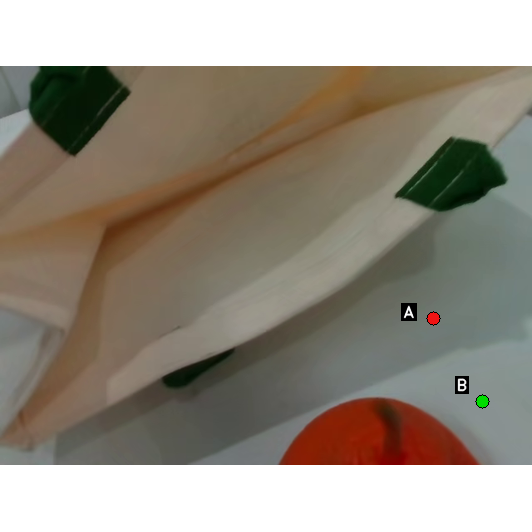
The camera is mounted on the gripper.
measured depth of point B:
10.6 inches
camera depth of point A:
12.4 inches
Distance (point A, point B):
2.4 inches
